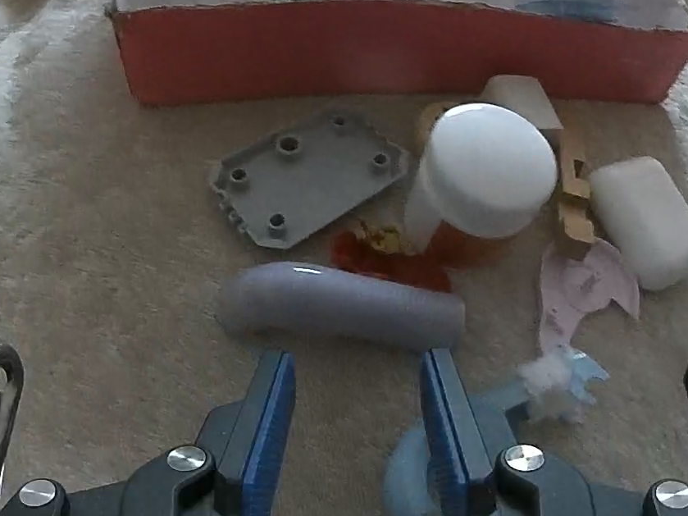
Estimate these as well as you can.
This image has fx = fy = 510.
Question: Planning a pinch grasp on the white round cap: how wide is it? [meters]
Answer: 0.039 metres

